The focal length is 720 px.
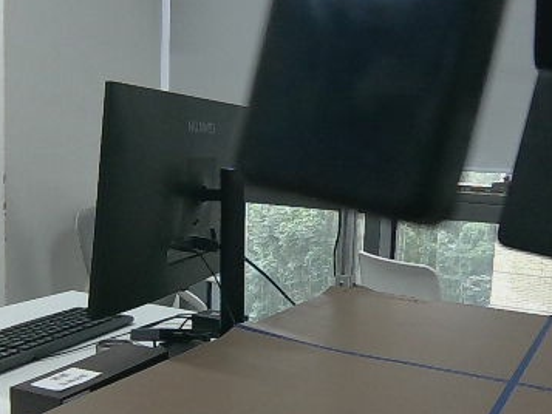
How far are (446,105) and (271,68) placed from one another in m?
0.017

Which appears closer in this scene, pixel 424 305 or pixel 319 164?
pixel 319 164

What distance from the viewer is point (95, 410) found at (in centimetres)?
73.2

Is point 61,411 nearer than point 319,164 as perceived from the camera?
No

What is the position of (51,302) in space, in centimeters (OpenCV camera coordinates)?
(-49.2, 21.0, 159.4)

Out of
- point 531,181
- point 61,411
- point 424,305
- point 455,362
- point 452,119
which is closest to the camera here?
point 452,119

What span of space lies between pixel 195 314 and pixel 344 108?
1.358 metres

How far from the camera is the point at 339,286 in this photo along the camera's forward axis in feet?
4.496

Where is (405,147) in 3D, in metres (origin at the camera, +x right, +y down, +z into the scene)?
(0.011, -0.005, 0.061)

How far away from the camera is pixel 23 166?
2275 millimetres

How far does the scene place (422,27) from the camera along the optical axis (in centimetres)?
6.1

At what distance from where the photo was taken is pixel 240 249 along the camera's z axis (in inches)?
46.28

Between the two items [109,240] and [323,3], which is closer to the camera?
[323,3]

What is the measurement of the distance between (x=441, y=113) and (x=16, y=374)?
1.174 metres

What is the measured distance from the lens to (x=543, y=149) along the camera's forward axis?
0.143 meters

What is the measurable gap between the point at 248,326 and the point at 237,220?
0.190 meters

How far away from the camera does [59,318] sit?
139.2 centimetres

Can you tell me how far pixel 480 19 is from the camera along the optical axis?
6.1 centimetres

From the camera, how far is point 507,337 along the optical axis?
1.057 meters

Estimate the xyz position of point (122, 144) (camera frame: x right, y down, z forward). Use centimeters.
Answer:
(-20.1, -8.2, 96.1)

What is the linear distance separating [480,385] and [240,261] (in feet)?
1.532

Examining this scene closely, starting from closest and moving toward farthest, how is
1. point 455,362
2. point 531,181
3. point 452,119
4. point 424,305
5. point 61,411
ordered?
1. point 452,119
2. point 531,181
3. point 61,411
4. point 455,362
5. point 424,305

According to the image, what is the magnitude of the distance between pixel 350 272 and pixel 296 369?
0.515 meters
